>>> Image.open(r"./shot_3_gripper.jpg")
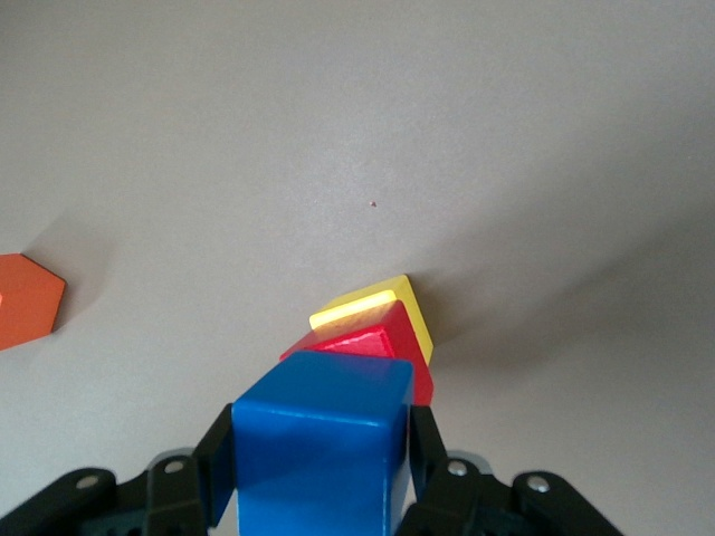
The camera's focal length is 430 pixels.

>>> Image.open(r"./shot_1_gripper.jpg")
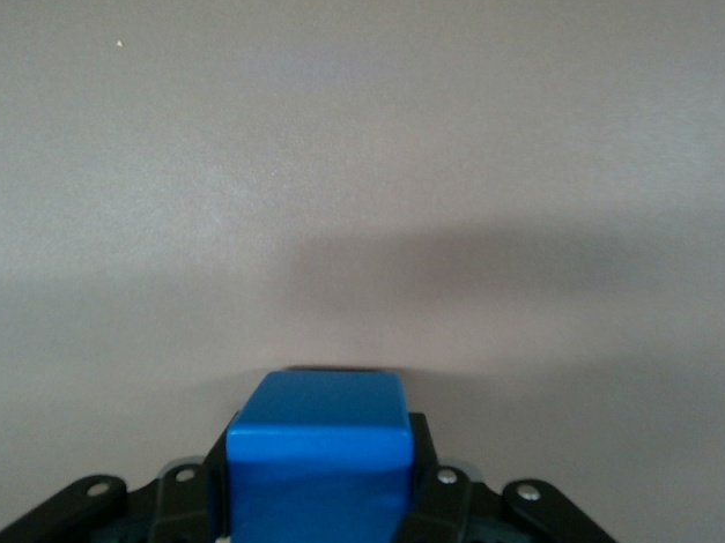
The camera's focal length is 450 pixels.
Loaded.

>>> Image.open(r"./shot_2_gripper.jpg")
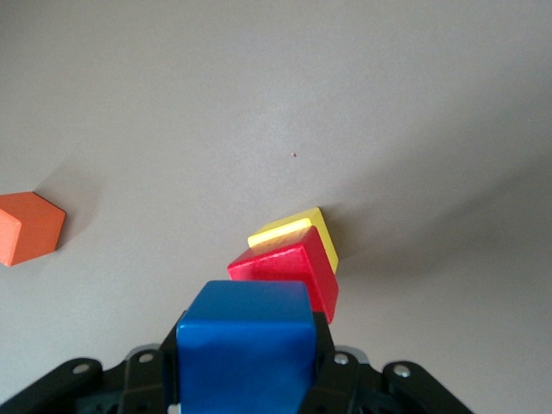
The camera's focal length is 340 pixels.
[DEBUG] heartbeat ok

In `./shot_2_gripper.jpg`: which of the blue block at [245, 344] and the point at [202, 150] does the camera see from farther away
the point at [202, 150]
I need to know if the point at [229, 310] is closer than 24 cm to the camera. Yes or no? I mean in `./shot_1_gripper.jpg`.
yes
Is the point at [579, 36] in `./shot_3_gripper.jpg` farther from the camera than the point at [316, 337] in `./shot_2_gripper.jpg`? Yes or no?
yes
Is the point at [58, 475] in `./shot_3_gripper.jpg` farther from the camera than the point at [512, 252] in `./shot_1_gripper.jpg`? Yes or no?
yes
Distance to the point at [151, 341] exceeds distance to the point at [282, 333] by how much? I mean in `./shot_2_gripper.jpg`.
21.9 cm
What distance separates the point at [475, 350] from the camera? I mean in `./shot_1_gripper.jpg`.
16.7 cm
